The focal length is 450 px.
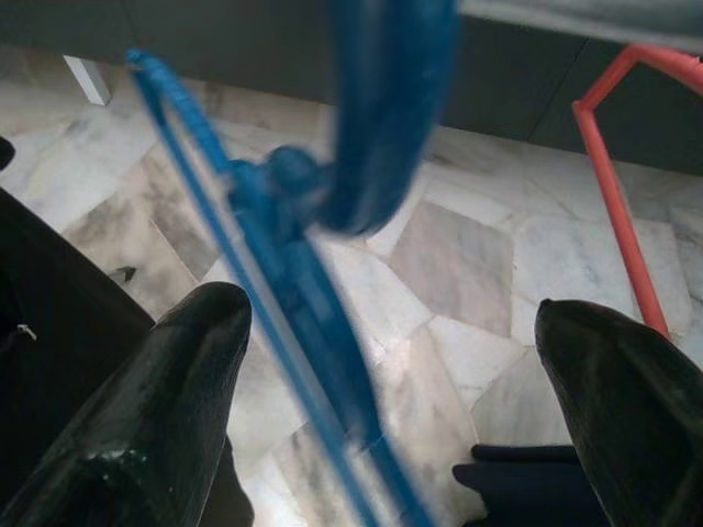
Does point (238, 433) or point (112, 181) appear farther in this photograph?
point (112, 181)

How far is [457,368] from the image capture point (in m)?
0.879

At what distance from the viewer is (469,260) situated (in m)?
0.995

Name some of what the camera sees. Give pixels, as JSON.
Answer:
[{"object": "blue hanger", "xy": [286, 251]}]

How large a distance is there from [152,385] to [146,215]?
1030mm

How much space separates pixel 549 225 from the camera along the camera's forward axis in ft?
3.471

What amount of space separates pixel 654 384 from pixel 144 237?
1031mm

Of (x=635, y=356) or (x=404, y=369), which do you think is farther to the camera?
(x=404, y=369)

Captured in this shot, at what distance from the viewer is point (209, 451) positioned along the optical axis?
75 millimetres

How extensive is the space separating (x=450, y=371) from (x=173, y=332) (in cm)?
85.2

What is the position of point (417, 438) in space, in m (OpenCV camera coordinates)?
(0.110, 0.317, 0.814)

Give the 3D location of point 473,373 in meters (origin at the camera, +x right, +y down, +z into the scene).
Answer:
(0.228, 0.214, 0.877)

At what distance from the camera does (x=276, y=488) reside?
76.3 centimetres

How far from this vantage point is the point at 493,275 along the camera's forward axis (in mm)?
982

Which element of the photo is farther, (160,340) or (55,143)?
(55,143)

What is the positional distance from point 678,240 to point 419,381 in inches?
29.04

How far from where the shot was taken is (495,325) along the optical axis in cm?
92.8

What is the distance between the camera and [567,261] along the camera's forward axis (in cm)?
101.4
